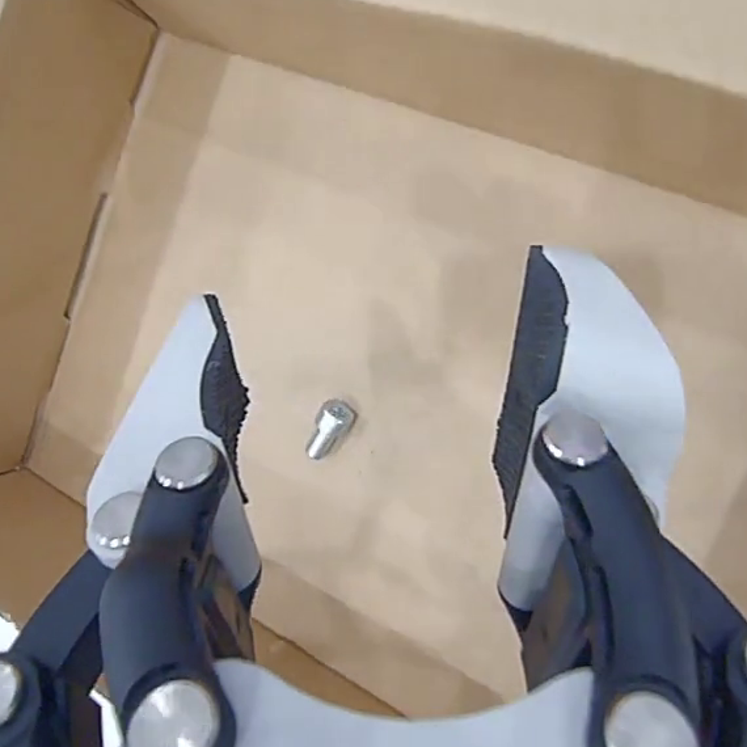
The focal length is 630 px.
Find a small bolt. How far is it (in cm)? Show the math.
Location: (328, 426)
Endpoints: (312, 459), (346, 401)
Size in the image = √((346 - 312)² + (459 - 401)²) = 67 px
Real size ≈ 2.5 cm
Distance = focal length × real size / size in the image = 630 × 2.5 / 67 = 23.5 cm
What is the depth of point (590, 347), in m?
0.098
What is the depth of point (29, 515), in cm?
25.1
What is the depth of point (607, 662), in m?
0.063
